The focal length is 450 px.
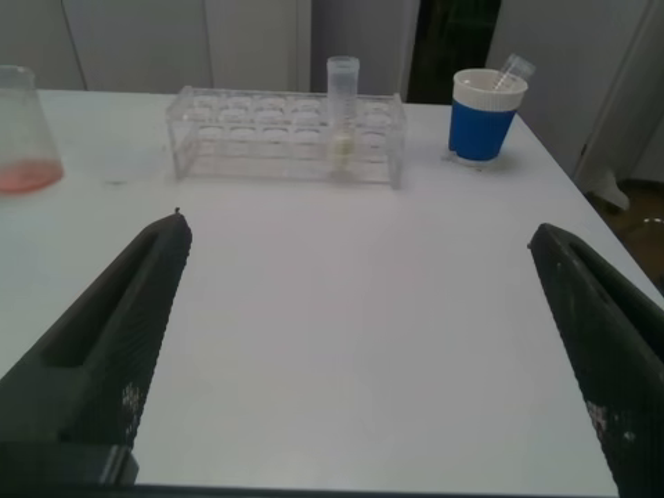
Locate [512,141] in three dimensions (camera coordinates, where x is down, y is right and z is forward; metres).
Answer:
(-0.137, 0.231, 0.579)

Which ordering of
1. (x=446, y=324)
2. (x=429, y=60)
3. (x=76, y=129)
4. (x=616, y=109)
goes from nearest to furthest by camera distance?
(x=446, y=324), (x=76, y=129), (x=616, y=109), (x=429, y=60)

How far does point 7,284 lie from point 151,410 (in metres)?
0.18

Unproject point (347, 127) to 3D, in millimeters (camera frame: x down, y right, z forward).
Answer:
(-123, 16, 460)

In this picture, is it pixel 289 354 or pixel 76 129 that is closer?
pixel 289 354

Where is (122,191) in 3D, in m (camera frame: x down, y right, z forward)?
(-0.059, -0.215, 0.455)

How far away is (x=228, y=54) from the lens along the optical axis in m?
1.26

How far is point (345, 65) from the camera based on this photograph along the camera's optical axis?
17.19 inches

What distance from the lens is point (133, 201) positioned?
1.450 ft

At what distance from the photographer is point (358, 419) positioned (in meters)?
0.27

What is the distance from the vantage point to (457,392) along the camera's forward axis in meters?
0.29

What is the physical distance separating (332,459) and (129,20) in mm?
1402

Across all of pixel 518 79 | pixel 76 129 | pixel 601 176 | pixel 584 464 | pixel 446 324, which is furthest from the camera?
pixel 601 176

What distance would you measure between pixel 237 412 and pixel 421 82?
8.881 feet

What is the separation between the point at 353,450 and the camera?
0.842 ft

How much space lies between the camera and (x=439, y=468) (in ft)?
0.82

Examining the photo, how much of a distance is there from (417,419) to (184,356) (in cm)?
15.8

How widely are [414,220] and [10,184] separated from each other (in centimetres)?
40.1

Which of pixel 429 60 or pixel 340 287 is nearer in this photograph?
pixel 340 287

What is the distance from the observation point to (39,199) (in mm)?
438

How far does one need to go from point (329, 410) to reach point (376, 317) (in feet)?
0.28

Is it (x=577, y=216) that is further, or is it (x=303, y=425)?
(x=577, y=216)

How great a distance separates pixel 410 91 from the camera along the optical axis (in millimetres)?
2565
